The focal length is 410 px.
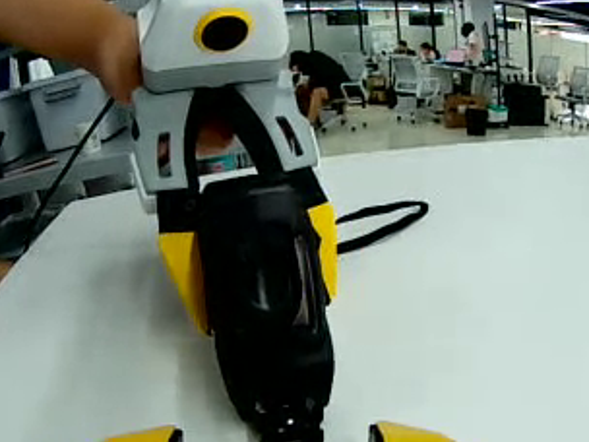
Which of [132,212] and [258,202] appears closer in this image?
[258,202]

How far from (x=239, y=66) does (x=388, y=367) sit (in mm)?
163

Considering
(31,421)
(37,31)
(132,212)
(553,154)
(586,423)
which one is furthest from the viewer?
(553,154)

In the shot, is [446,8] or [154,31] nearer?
[154,31]

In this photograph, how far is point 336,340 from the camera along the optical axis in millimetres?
197

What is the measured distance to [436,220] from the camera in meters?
0.32

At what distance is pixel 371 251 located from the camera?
0.28 metres

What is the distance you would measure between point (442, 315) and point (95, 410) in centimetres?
18.0

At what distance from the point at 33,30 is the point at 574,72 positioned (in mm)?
6185

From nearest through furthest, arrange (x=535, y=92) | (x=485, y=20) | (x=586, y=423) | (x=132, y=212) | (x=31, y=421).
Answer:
1. (x=586, y=423)
2. (x=31, y=421)
3. (x=132, y=212)
4. (x=535, y=92)
5. (x=485, y=20)

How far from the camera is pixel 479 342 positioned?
0.18 meters

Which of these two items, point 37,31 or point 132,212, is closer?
point 37,31

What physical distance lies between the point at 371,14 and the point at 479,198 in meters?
5.73

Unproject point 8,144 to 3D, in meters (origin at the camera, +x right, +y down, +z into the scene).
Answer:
(-0.902, -0.253, 1.060)

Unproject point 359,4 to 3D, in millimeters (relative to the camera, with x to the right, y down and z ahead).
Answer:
(940, -3064, 5206)

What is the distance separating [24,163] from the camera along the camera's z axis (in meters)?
0.96

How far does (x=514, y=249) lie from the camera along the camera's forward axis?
26.4 centimetres

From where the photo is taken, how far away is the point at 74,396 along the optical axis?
164 millimetres

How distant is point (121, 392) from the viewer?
0.549 feet

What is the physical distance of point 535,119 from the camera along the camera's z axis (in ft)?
13.58

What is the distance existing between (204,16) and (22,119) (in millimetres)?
1276

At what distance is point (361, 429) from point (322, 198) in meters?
0.12

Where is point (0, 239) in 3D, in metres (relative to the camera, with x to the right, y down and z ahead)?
(-1.012, 0.055, 1.157)
